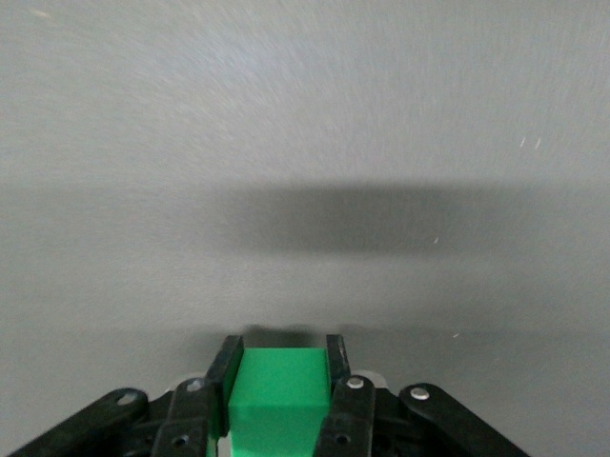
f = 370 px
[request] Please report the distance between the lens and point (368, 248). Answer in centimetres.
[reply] 15.1
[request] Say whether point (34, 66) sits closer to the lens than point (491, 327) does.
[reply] yes
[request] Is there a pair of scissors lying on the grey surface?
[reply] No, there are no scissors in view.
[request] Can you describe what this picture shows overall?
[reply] A black two-fingered gripper at the bottom of the view has a bright green block between its fingers. Behind it is a plain, smooth grey surface with soft shadows and a few small pale marks. Nothing else is lying on the surface.
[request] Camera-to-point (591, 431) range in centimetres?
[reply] 16.8
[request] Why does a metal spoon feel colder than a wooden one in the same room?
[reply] Metal conducts heat away from your hand faster than wood does, so it feels colder even at the same temperature.
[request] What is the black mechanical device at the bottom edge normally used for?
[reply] It is a gripper, normally used for grasping and holding objects.
